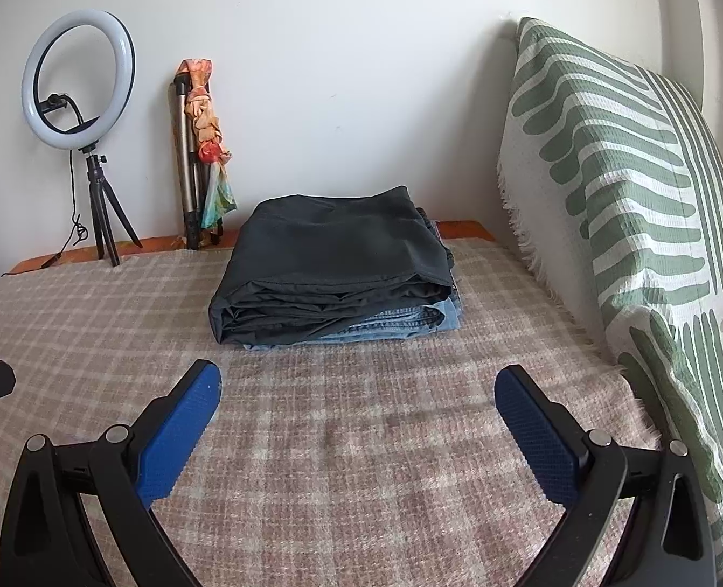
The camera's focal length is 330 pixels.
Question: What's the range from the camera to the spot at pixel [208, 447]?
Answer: 23.5 cm from the camera.

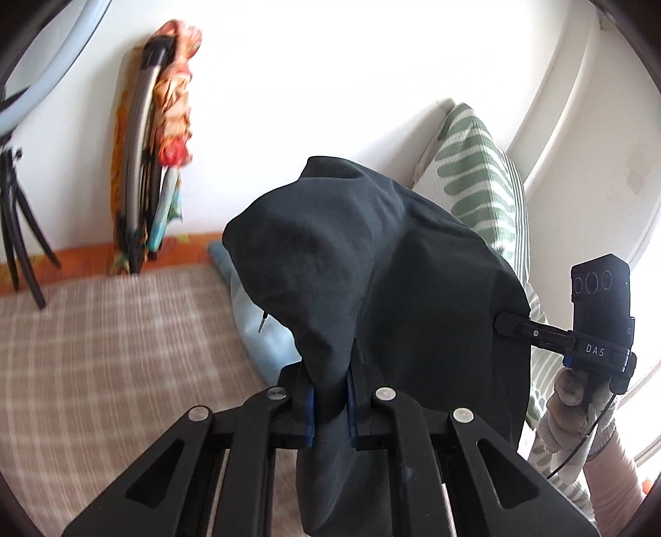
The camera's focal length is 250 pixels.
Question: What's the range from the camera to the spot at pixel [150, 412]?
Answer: 17.6 cm from the camera.

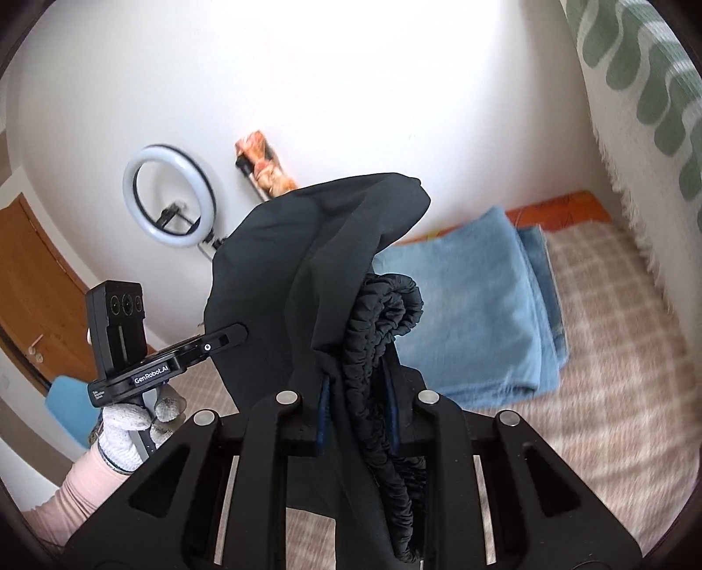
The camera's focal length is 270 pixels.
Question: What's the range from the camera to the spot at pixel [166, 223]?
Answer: 54.2 cm from the camera.

